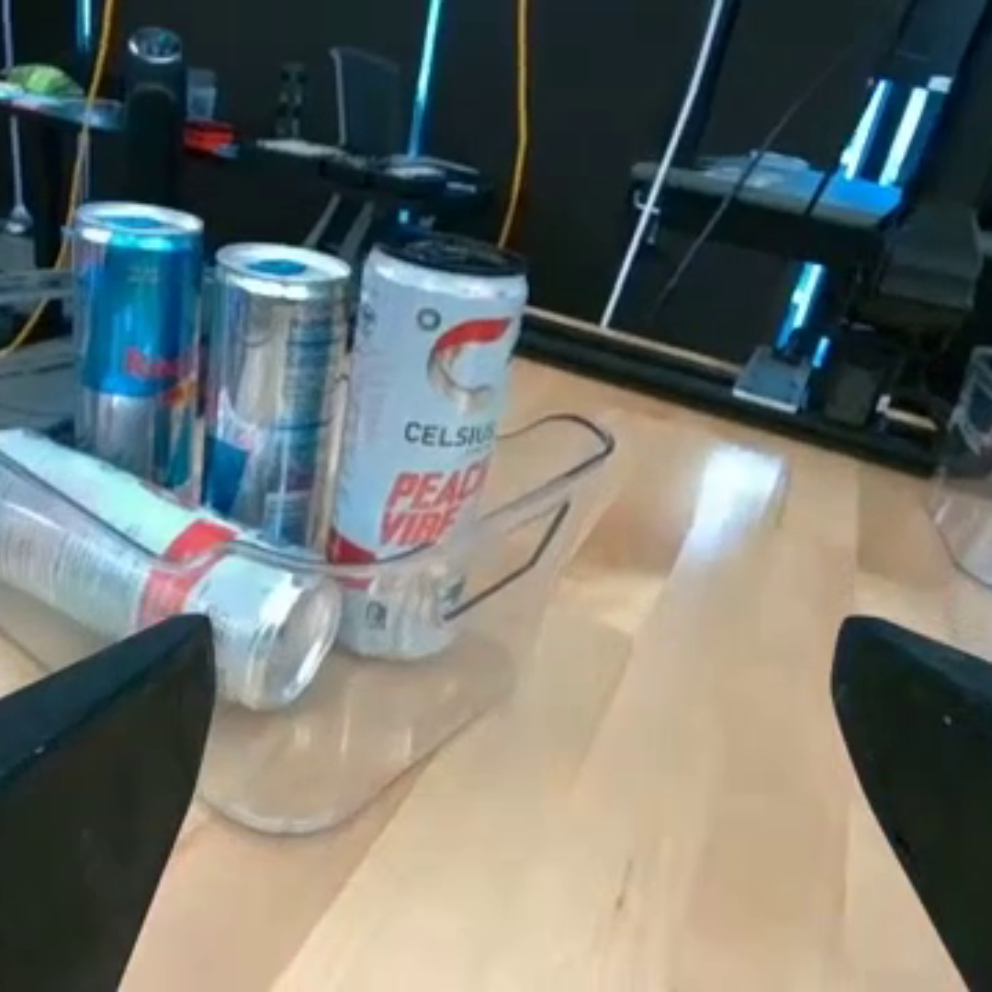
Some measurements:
Along where the gripper points, the separation between its tips and the white can near x=6, y=522 is 8.3 inches.
To be in line with the white can near x=6, y=522, the fingertips should slide 6.5 inches to the left.
